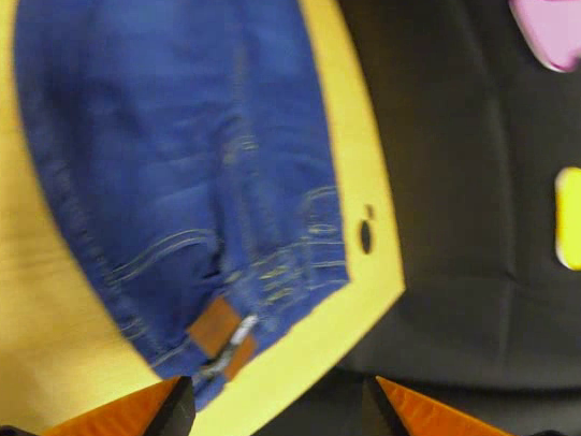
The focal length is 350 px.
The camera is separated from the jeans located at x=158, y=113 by 0.221 m.
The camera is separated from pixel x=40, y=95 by 0.145 m.
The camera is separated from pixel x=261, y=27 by 0.349 m.
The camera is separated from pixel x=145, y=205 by 0.200 m.
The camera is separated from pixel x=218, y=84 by 0.278 m.
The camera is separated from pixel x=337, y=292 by 0.423 m.
